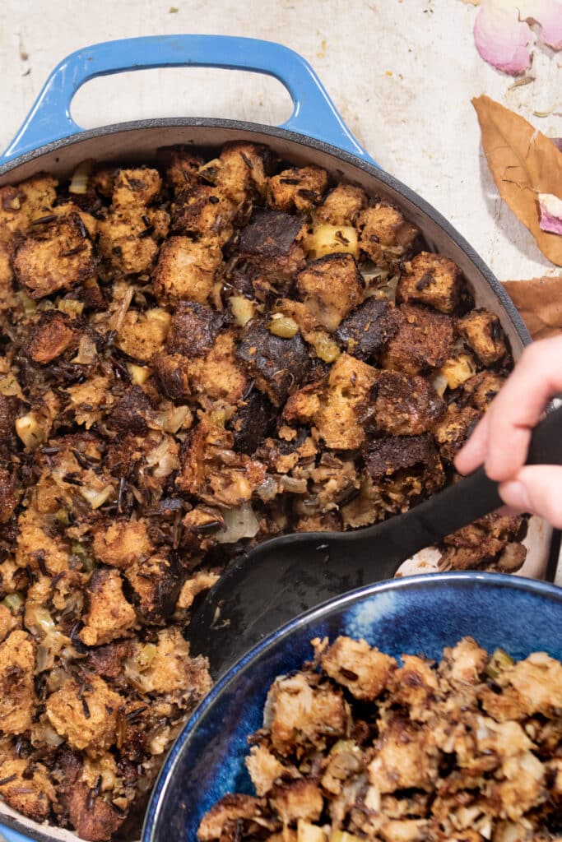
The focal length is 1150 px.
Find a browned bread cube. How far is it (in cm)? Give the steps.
Position in the image: (331, 288)
Edge pixels: (325, 327), (336, 254)
Apparent span = √((336 − 325)² + (327 − 254)²) = 74 px
Real span ≈ 2.8 cm
Depth = focal length × real span ÷ apparent span = 1150 × 2.8 ÷ 74 = 43.5 cm
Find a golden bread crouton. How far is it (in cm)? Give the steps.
Position in the image: (346, 404)
Edge pixels: (336, 449), (354, 357)
Apparent span = √((354 − 336)² + (449 − 357)²) = 94 px
Real span ≈ 3.5 cm
Depth = focal length × real span ÷ apparent span = 1150 × 3.5 ÷ 94 = 42.8 cm
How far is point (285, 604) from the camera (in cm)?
44.3
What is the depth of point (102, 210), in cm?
45.3
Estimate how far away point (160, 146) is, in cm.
44.9
